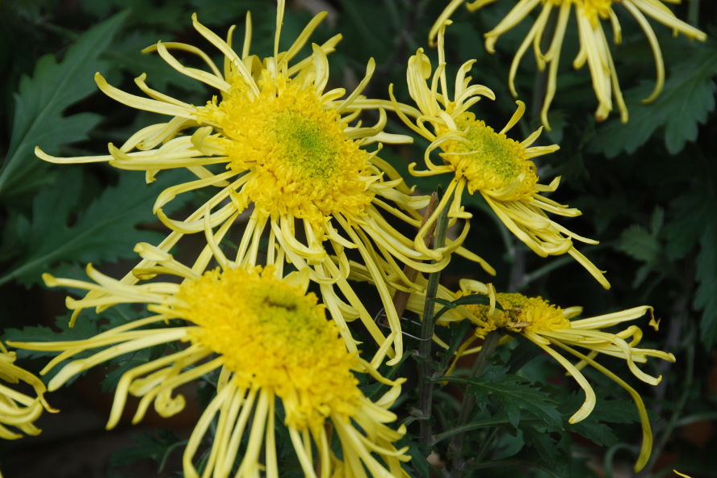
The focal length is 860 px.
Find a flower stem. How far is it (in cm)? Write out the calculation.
Position in the image: (428, 339)
Opposite edges: (421, 443), (445, 207)
Size in the image = sqrt((445 - 421)^2 + (443 - 207)^2) = 237 px
Real size ≈ 5.1 cm
Distance = focal length * real size / size in the image = 860 * 5.1 / 237 = 18.5 cm
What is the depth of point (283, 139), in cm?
17.6
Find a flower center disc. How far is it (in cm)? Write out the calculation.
Position in the image: (274, 340)
Opposite edges: (190, 280), (354, 406)
Size in the image = sqrt((354 - 190)^2 + (406 - 280)^2) = 207 px
Real size ≈ 3.6 cm
Distance = focal length * real size / size in the image = 860 * 3.6 / 207 = 15.0 cm
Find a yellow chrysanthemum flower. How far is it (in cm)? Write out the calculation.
Position in the image: (559, 337)
Opposite edges: (411, 295), (659, 379)
Size in the image = sqrt((659 - 411)^2 + (379 - 295)^2) = 262 px
Real size ≈ 5.6 cm
Distance = focal length * real size / size in the image = 860 * 5.6 / 262 = 18.4 cm
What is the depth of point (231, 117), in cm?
17.7
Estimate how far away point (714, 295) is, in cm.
27.5
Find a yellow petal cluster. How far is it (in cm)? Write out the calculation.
Position in the image: (484, 161)
Opposite edges: (408, 62), (606, 287)
Size in the image = sqrt((606 - 408)^2 + (287 - 62)^2) = 300 px
Real size ≈ 6.3 cm
Distance = focal length * real size / size in the image = 860 * 6.3 / 300 = 18.1 cm
